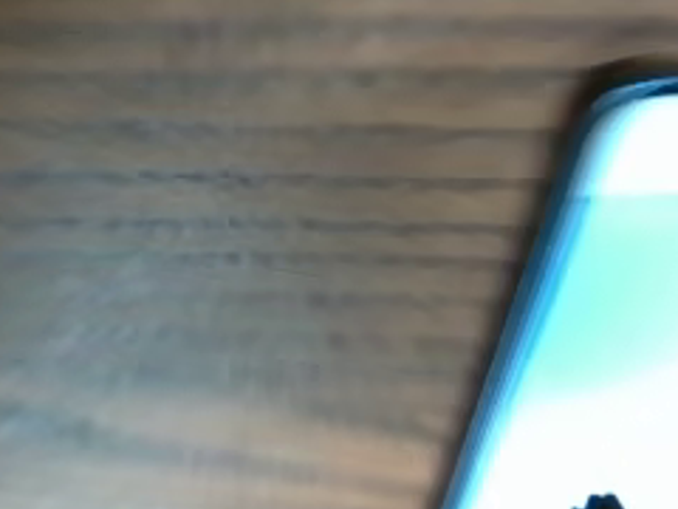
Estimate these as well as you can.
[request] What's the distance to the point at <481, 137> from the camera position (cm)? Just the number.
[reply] 13.4
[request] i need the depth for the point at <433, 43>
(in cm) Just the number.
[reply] 12.5
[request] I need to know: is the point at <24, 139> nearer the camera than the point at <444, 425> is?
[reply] Yes.
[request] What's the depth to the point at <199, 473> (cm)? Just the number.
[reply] 15.7
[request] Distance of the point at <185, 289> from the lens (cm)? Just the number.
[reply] 13.8
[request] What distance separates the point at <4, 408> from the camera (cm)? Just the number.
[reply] 14.3
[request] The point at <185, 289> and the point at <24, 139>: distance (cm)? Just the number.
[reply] 3.4
